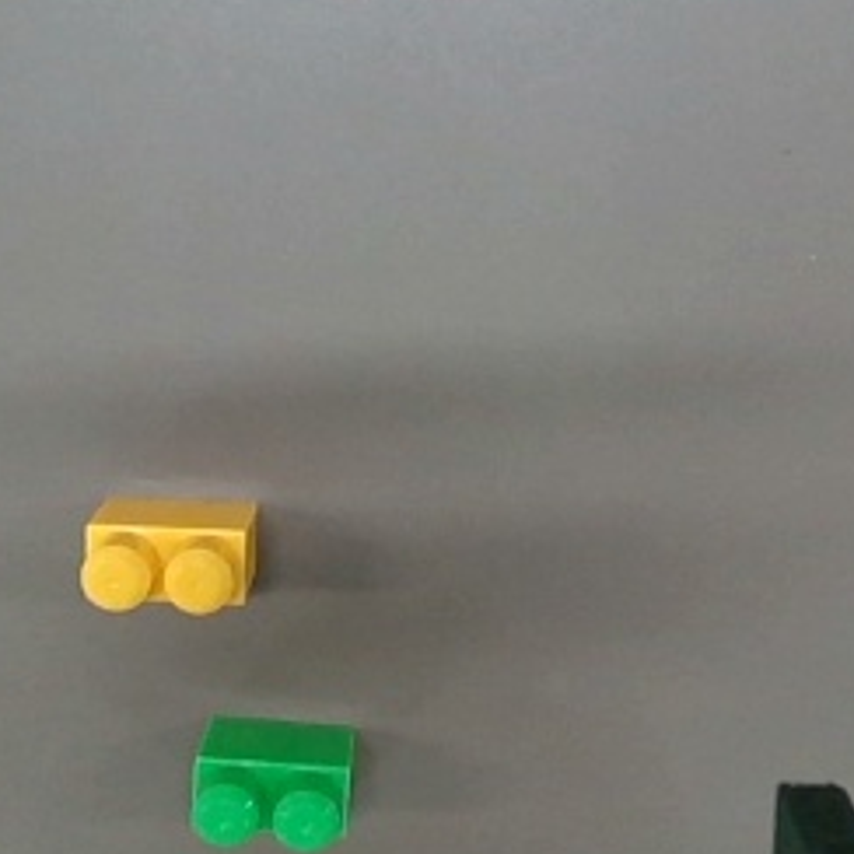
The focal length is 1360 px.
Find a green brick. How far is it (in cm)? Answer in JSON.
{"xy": [264, 775], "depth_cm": 53.8}
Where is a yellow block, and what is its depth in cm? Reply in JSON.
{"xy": [180, 554], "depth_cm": 52.1}
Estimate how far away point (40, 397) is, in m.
0.556
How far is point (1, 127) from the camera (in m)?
0.539
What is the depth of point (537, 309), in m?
0.558
